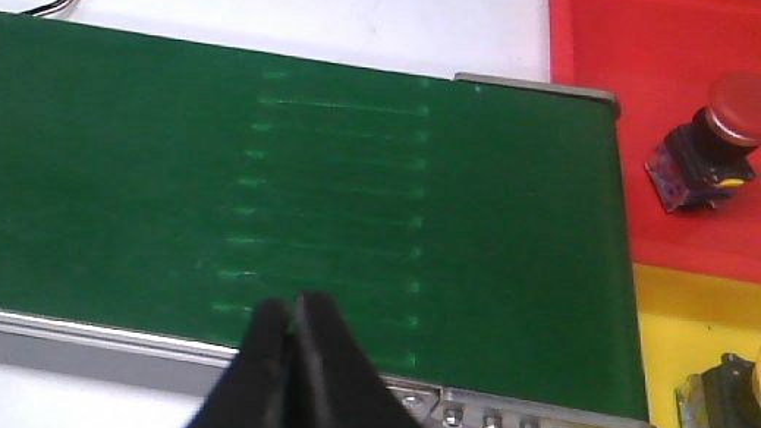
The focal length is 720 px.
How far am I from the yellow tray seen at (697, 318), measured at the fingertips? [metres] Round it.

~0.31 metres.

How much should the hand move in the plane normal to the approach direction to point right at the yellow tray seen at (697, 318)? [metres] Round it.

0.19 metres to the right and 0.13 metres down.

